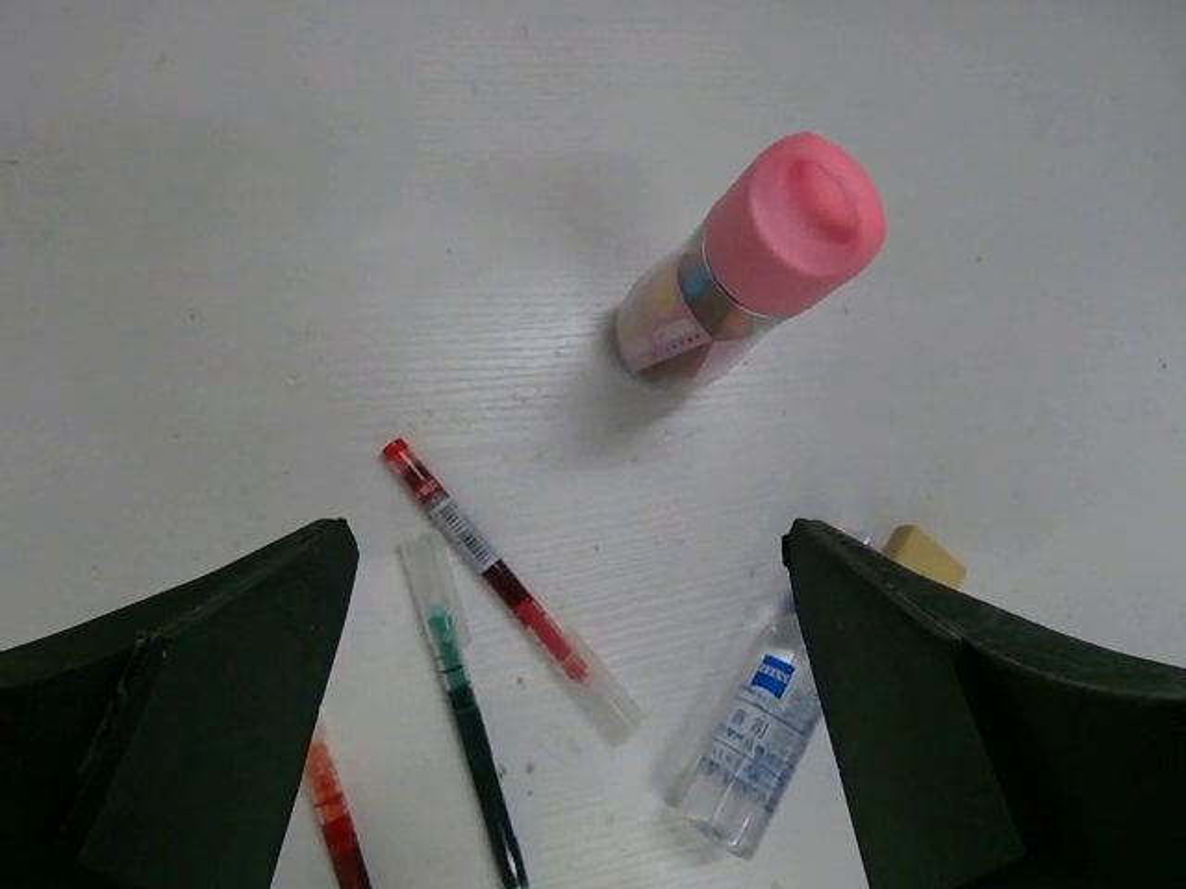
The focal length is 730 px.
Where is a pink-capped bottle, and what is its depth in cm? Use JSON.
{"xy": [797, 226], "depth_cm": 18.4}
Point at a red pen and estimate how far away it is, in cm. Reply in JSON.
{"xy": [603, 699], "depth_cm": 27.6}
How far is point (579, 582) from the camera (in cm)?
28.1
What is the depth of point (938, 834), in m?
0.085
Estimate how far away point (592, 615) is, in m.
0.280
